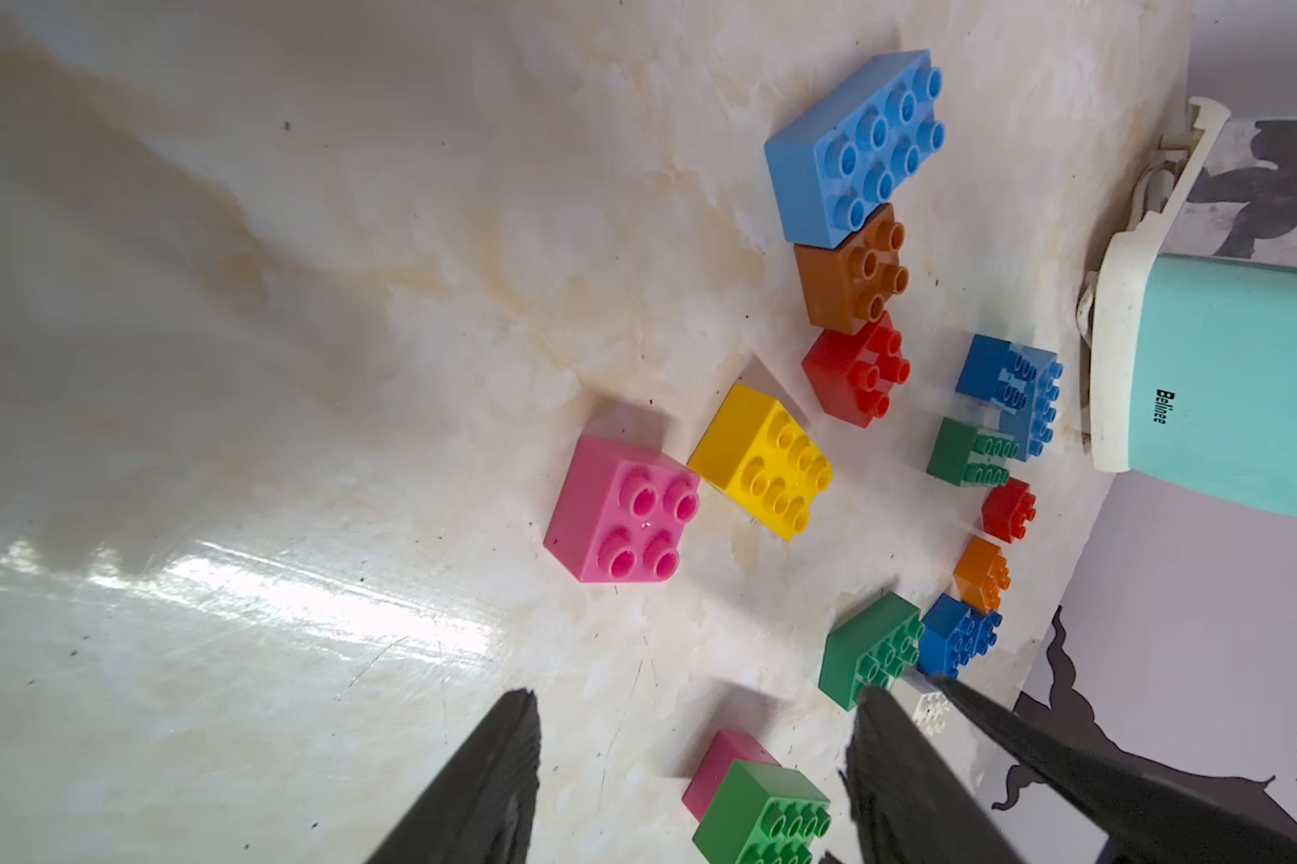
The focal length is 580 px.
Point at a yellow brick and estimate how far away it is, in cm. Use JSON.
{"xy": [754, 457], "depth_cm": 17.8}
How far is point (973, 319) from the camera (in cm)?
30.6
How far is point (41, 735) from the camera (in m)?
0.097
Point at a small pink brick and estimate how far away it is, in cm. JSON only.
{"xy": [627, 503], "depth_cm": 14.1}
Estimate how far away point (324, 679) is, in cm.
12.6
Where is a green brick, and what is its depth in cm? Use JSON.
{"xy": [874, 644], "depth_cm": 28.9}
